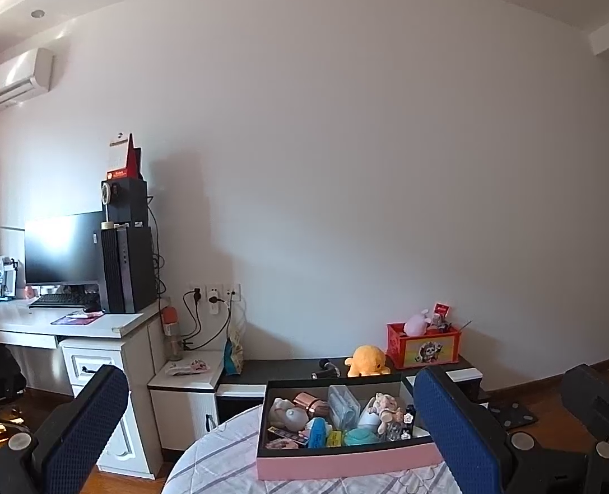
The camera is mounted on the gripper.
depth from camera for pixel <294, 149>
The distance between the lens and pixel <294, 149> is 1.625 m.

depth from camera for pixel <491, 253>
The distance between the lens and pixel <491, 253> is 1.689 m.

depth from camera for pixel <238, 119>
The distance between the lens and pixel <238, 119> is 1.608 m.

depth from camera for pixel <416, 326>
The distance between the lens and pixel <416, 326> is 1.521 m.

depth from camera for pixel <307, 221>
The distance between the lens and pixel <307, 221> is 1.634 m.

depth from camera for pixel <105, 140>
The distance between the lens and pixel <105, 140> is 1.572 m.

